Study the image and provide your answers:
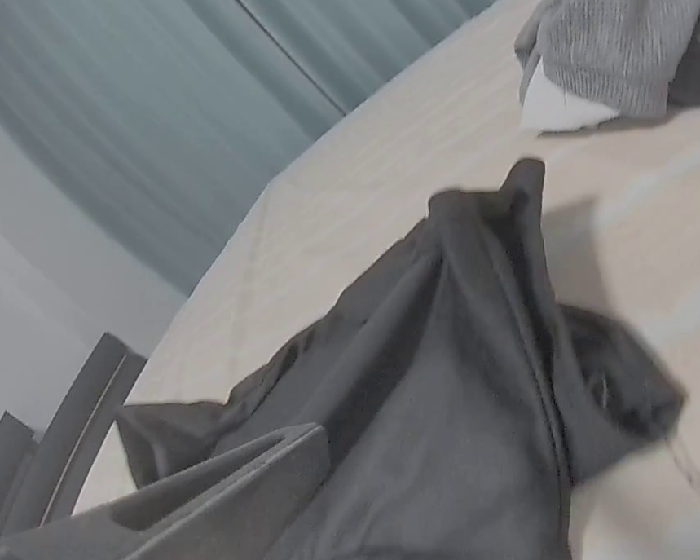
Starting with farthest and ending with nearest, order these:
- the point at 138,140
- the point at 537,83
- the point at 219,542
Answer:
the point at 138,140 > the point at 537,83 > the point at 219,542

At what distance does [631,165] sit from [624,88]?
0.139 feet

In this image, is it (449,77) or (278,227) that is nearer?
(449,77)

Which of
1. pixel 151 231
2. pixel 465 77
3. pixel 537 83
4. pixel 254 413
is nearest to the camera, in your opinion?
pixel 537 83

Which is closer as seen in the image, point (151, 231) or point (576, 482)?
point (576, 482)

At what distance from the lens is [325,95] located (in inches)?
61.02

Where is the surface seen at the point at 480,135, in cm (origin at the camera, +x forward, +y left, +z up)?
(36.0, -11.4, 13.2)

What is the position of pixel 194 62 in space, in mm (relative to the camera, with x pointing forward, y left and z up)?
(1602, 668, 819)

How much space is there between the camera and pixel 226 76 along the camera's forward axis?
160.6cm

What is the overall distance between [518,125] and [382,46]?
49.30 inches

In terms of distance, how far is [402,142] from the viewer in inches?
21.78

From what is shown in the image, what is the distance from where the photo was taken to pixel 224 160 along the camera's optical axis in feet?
6.227

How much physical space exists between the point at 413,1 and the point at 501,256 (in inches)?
55.41

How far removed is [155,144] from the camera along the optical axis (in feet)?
6.390

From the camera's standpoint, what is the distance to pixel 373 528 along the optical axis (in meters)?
0.171

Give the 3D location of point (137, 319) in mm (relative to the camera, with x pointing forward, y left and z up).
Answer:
(2473, 1221, -237)

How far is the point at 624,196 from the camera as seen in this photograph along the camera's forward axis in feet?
0.568

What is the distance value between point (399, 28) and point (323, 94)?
394 millimetres

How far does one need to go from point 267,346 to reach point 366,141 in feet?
1.483

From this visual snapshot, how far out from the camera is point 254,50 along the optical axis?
150.5 centimetres

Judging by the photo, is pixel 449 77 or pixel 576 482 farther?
pixel 449 77

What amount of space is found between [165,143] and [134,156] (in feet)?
0.787

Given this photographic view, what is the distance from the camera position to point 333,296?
1.265 ft
